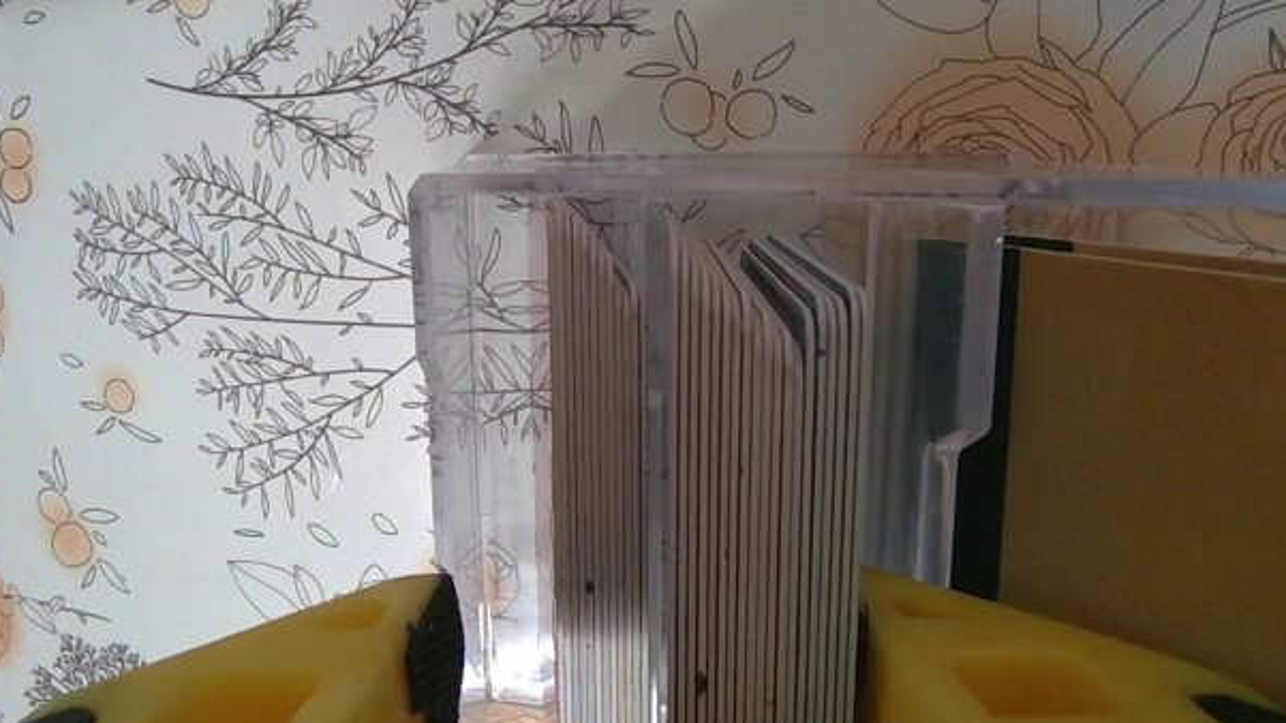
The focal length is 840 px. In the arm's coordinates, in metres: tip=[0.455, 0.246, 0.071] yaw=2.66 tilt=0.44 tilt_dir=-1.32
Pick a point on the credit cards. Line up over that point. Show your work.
Credit cards: at (749, 486)
Spot straight below the gripper: (637, 608)
Error right in the picture ~ 0.016 m
Error up in the picture ~ 0.021 m
Picture right, in the arm's axes = (cos(yaw), sin(yaw)) = (cos(2.66), sin(2.66)) = (-0.886, 0.463)
Picture up, in the arm's axes = (-sin(yaw), cos(yaw)) = (-0.463, -0.886)
Move = error right * picture right + error up * picture up = 0.016 * (-0.886, 0.463) + 0.021 * (-0.463, -0.886) = (-0.024, -0.011) m
New position = tip + move = (0.455, 0.246) + (-0.024, -0.011) = (0.431, 0.235) m
Distance to move = sqrt((-0.024)**2 + (-0.011)**2) = 0.026 m
Lined up to begin with (within 0.02 m)? 0.026 >= 0.02, so no
